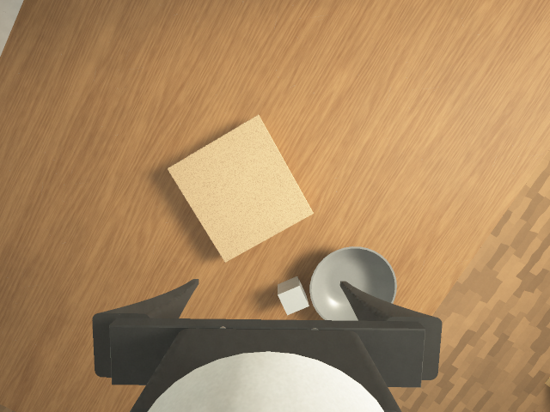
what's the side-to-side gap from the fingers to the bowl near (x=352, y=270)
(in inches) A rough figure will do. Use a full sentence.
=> Lining my fingers up with the bowl near (x=352, y=270) takes a sideways move of 5 inches right.
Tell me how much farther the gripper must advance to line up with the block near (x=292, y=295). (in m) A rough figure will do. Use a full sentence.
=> Projected onto the approach axis, the distance from the fingertips to the block near (x=292, y=295) comes to 0.22 meters.
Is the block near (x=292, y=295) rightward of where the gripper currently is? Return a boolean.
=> True
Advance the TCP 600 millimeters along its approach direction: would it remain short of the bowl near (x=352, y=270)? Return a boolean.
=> False
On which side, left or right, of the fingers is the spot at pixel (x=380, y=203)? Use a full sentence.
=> For alignment with the spot at pixel (x=380, y=203), the direction of travel is right.
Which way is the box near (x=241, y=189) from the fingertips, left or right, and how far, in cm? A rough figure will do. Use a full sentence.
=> Seen from the wrist camera, the box near (x=241, y=189) is offset from the fingertips by 4 centimeters left.
